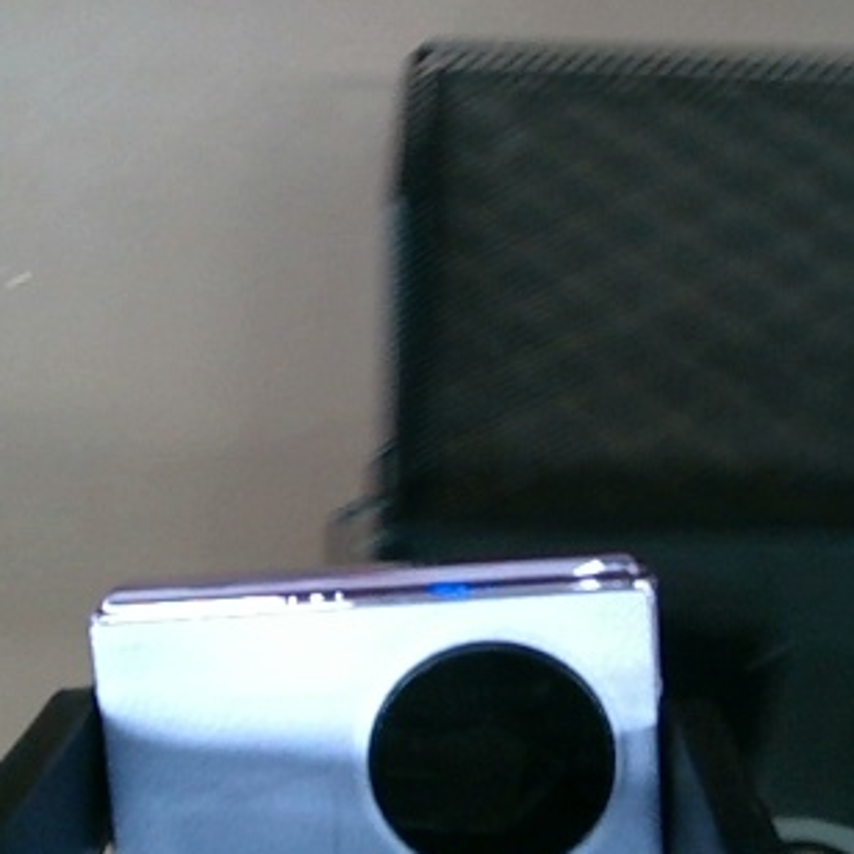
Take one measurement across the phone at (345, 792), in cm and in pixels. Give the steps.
Actual size ~ 7.4 cm
Endpoints: (113, 804), (659, 778)
Size in pixels = sqrt((659 - 113)**2 + (804 - 778)**2) = 547 px
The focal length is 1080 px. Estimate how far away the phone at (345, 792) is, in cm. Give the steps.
Distance from the camera = focal length * actual size / size in pixels = 1080 * 7.4 / 547 = 14.6 cm
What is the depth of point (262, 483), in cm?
43.7
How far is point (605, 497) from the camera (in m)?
0.433
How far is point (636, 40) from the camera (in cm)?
41.2
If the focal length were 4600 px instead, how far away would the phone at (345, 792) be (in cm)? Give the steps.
Distance from the camera = focal length * actual size / size in pixels = 4600 * 7.4 / 547 = 62.2 cm
